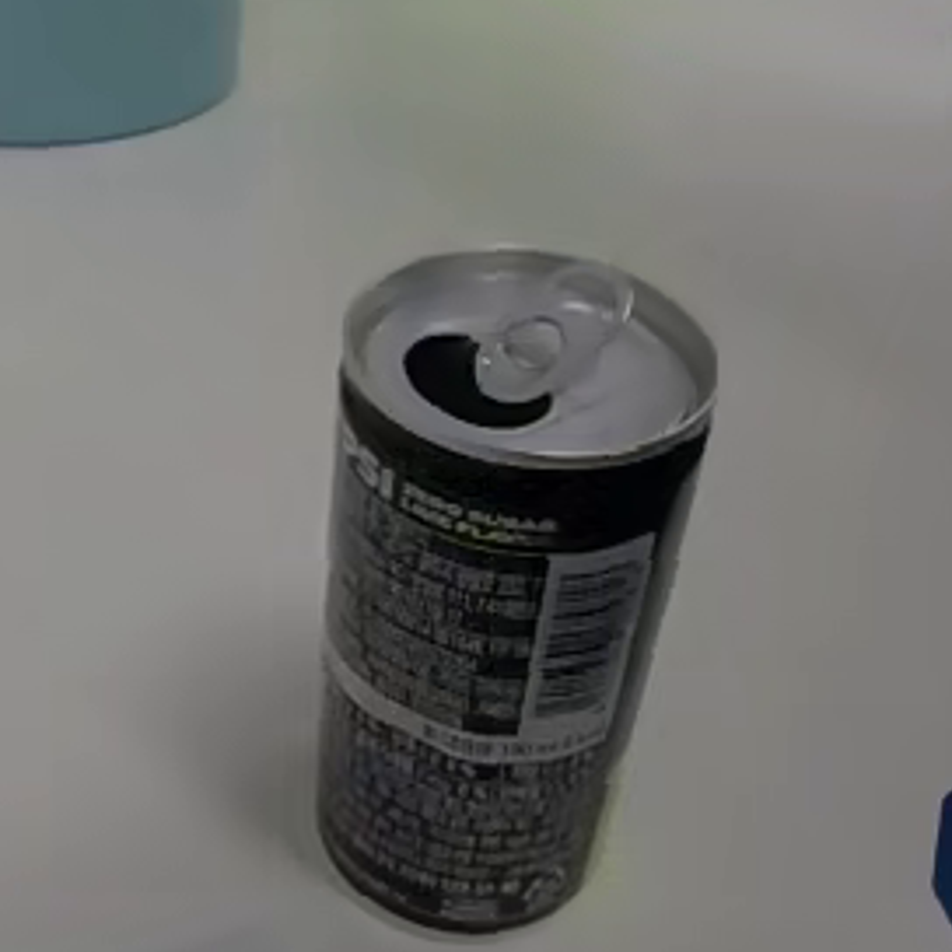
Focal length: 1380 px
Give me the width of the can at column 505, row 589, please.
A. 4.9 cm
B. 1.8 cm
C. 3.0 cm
A.
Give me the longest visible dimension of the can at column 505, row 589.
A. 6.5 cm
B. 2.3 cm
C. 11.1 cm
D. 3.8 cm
C.
